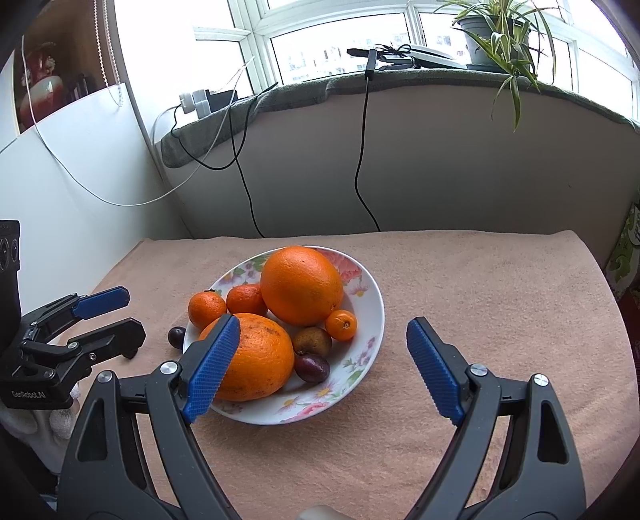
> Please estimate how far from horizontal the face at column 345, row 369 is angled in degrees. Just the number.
31
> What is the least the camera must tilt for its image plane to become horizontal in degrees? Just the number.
50
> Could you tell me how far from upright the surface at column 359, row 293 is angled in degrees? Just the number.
57
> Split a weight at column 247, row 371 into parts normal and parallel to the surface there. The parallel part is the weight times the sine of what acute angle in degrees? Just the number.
48
